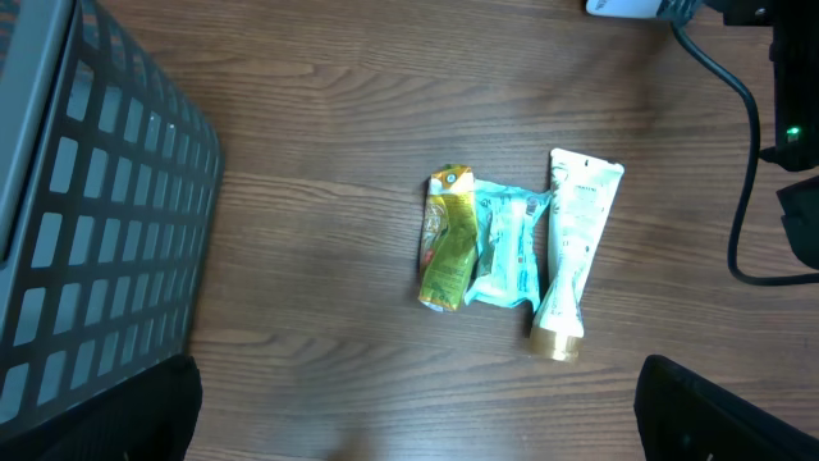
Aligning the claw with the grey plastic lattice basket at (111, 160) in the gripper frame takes 166 millimeters to the left and 7 millimeters up.
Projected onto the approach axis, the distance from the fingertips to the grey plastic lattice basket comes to 152 millimeters.
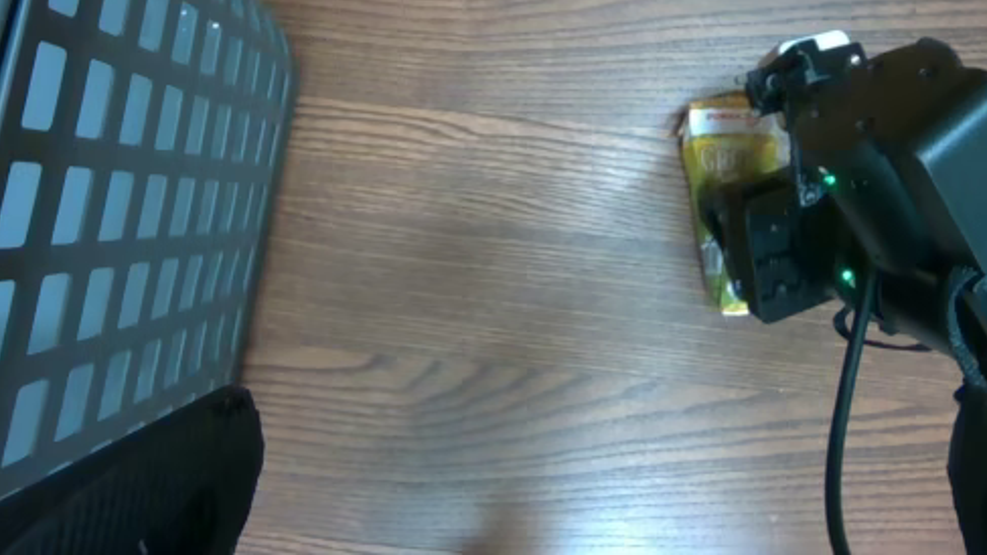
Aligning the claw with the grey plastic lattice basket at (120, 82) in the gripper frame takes 167 millimeters to the left and 6 millimeters up.
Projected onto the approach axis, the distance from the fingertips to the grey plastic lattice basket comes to 153 millimeters.
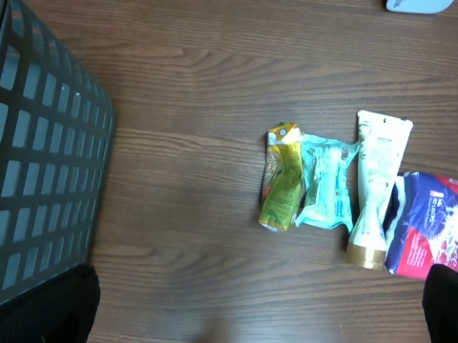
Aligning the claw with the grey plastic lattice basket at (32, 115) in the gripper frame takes 166 millimeters to the left and 10 millimeters up.
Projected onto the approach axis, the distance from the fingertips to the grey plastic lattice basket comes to 153 millimeters.
